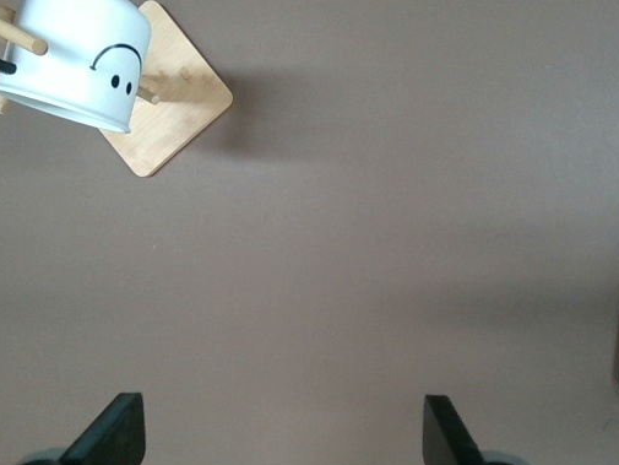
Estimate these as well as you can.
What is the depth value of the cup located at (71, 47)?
Maybe 317 millimeters.

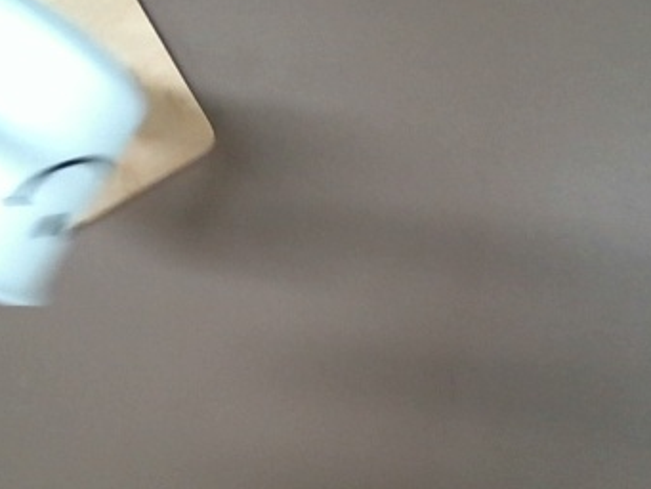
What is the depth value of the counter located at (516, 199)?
Maybe 526 millimeters.

